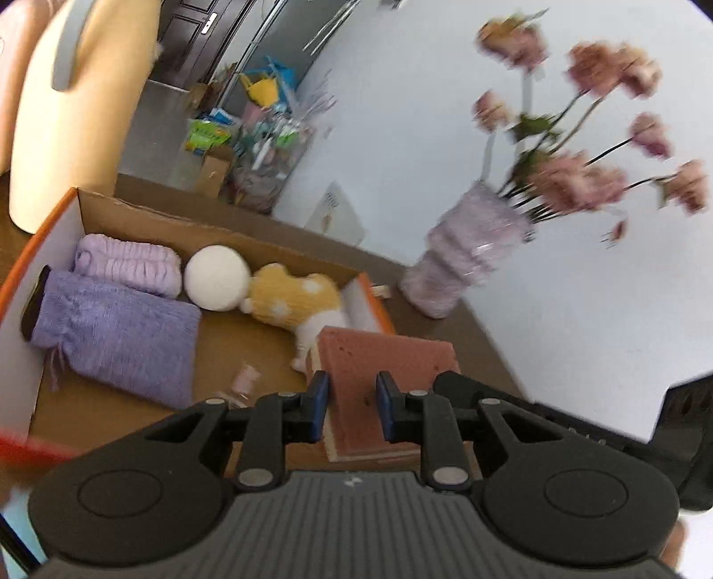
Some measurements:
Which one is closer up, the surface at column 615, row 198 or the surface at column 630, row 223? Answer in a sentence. The surface at column 615, row 198 is nearer the lens.
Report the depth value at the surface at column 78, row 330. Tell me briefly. Depth: 169 mm.
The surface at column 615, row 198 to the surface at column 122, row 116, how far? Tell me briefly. approx 594 mm
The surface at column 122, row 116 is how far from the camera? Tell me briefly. About 221 mm from the camera.
